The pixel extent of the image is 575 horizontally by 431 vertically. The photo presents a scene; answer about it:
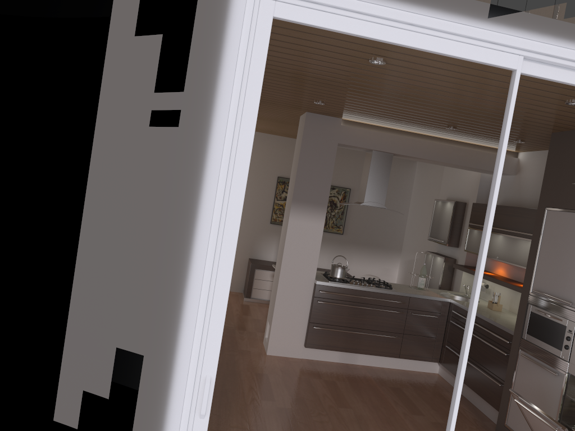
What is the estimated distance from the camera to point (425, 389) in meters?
5.25

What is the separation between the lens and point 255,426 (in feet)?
12.6

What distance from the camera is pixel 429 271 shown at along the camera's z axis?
690 cm

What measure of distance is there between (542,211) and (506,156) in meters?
1.61

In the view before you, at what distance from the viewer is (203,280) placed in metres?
1.90

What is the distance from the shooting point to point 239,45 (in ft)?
6.10

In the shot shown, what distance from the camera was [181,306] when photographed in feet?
6.22

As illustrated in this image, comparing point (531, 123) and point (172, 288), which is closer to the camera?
point (172, 288)

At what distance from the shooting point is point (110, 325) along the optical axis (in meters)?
1.86

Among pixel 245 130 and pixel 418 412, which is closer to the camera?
pixel 245 130

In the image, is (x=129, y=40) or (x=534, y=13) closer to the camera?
(x=129, y=40)

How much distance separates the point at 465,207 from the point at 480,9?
4.83 metres

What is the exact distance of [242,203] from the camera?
6.33 ft

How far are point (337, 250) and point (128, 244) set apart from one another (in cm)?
690

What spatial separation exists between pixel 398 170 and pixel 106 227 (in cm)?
733

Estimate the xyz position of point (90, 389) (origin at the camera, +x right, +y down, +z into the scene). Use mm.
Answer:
(-741, 652, 1868)

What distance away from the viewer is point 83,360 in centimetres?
186

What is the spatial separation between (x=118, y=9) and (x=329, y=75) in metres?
2.04

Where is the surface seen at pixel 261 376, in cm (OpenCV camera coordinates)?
(-26, 157, 487)

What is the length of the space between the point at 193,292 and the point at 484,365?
154 inches

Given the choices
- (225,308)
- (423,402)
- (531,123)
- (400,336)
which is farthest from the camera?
(400,336)

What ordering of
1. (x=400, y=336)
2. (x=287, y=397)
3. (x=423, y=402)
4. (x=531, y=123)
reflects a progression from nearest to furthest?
(x=531, y=123) < (x=287, y=397) < (x=423, y=402) < (x=400, y=336)

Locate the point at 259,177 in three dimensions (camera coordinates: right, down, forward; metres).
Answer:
(-0.47, -0.63, 8.29)
